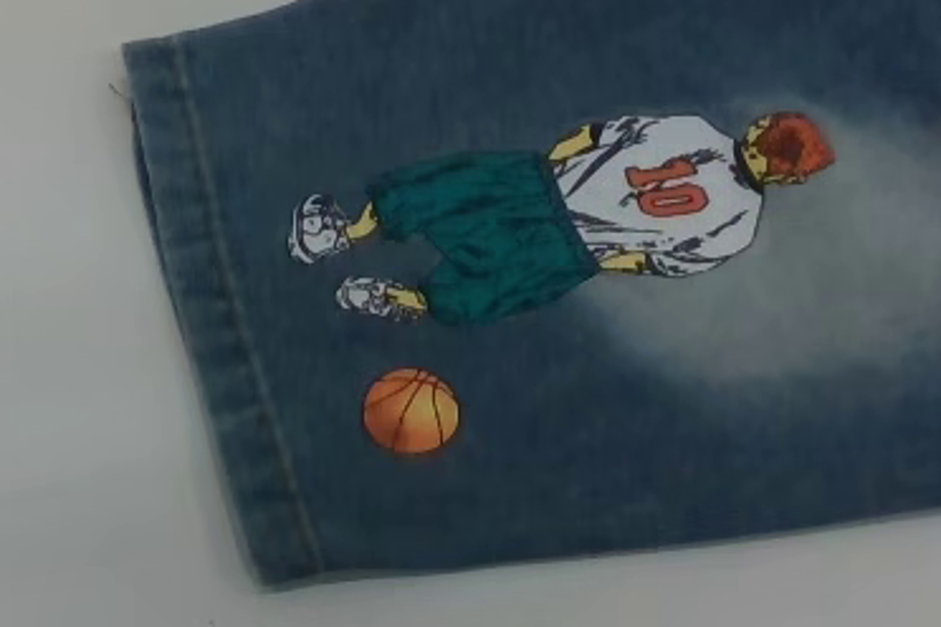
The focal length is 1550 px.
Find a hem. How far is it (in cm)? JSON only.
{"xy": [170, 150], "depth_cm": 46.9}
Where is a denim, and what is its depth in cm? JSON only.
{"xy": [767, 36], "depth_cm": 48.6}
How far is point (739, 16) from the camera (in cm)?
48.9
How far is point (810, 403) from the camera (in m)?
0.422
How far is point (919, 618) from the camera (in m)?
0.391
